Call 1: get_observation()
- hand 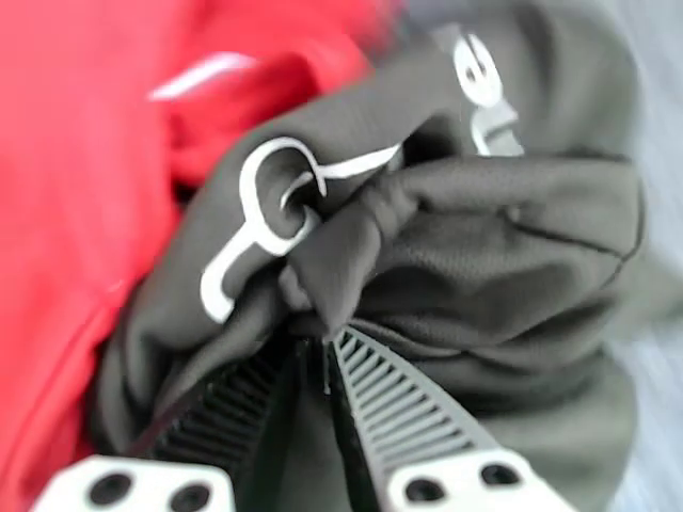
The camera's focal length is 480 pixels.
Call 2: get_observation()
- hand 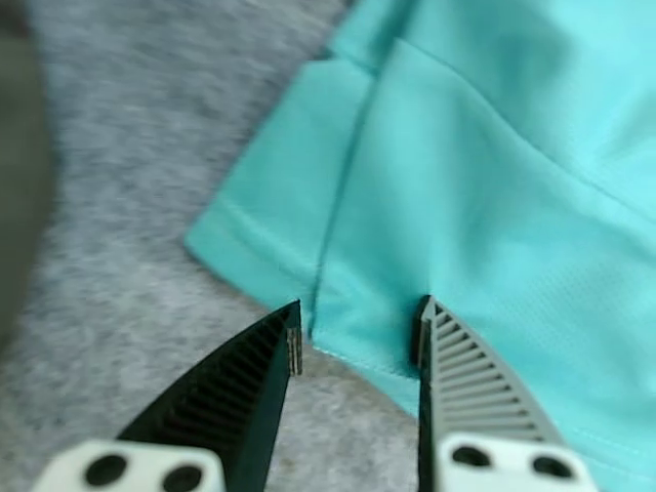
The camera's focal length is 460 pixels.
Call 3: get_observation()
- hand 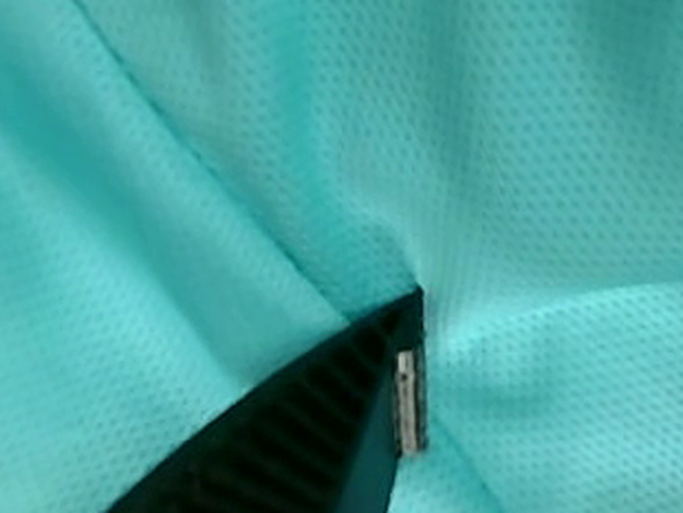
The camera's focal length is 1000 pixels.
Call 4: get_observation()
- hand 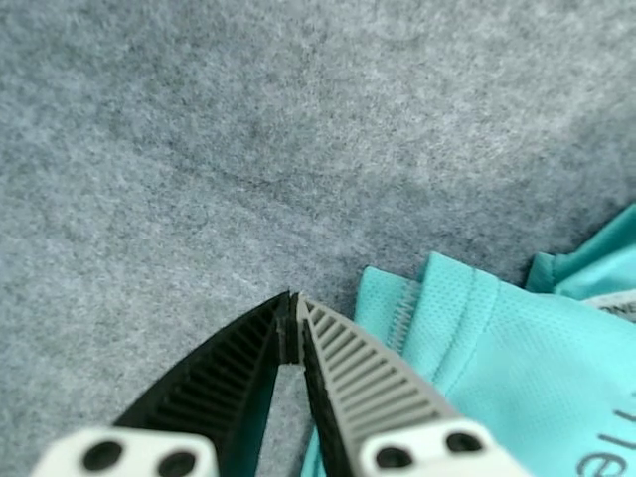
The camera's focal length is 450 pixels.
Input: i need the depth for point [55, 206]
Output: The depth is 144 mm.
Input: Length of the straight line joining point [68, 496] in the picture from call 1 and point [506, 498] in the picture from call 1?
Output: 63 mm or so.
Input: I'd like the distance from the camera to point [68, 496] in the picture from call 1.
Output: Looks like 70 mm.
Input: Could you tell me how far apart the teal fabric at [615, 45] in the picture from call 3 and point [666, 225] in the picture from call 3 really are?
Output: Around 23 mm.
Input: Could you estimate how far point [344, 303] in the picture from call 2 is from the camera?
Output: 127 mm from the camera.
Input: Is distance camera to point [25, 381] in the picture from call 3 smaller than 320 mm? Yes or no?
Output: yes
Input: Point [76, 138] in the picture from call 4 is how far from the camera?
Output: It's about 138 mm away.
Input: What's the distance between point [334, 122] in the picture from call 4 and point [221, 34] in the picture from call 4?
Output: Estimated: 41 mm.
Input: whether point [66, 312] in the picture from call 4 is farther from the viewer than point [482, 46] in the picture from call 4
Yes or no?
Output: yes
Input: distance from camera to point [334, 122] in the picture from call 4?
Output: 136 mm from the camera.
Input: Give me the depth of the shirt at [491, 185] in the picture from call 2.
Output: About 120 mm.
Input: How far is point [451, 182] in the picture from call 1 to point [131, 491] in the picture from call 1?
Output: ~90 mm
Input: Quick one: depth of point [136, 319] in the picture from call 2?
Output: Close to 126 mm.
